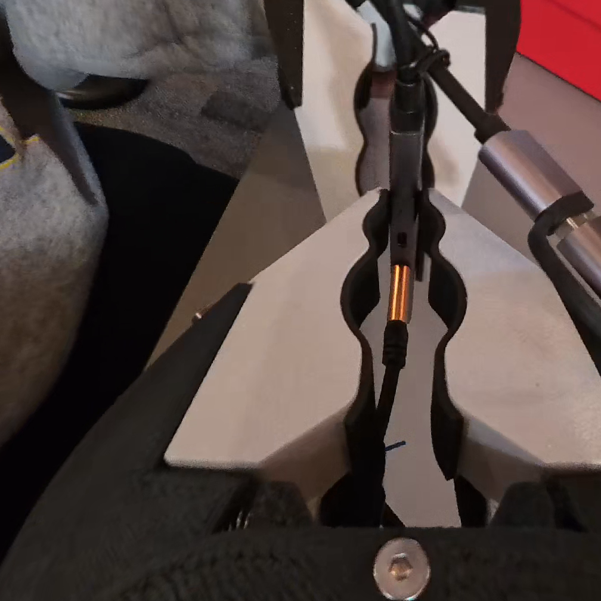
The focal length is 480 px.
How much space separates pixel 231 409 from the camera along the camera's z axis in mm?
78

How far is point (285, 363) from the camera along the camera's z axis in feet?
0.274

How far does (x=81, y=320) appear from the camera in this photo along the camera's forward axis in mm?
331

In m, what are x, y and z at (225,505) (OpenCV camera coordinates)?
(-0.008, 0.024, 0.067)

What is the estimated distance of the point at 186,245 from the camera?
36.5 cm

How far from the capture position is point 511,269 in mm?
92

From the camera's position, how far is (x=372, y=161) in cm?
26.8

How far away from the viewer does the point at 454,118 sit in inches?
6.24

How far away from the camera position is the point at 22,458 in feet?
1.022

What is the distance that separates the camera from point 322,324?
8.9cm
